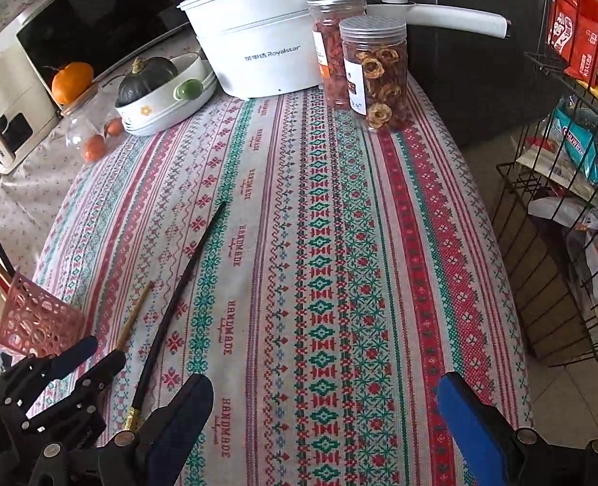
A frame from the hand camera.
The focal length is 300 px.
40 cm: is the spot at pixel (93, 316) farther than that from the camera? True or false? False.
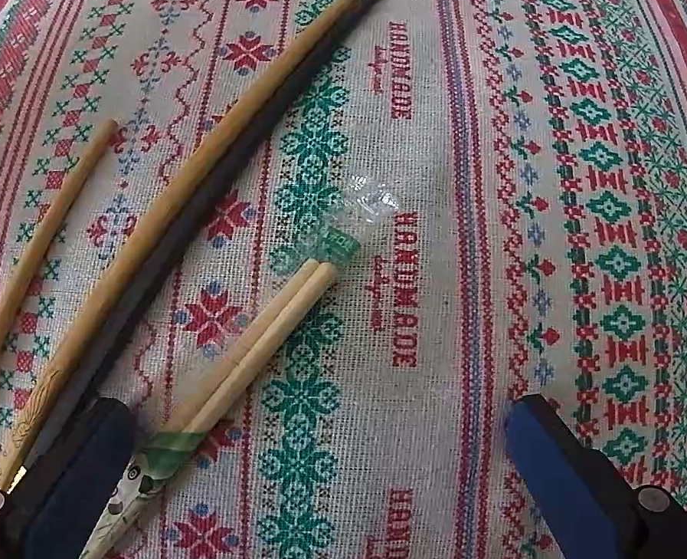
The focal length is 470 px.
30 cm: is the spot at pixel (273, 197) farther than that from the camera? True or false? False.
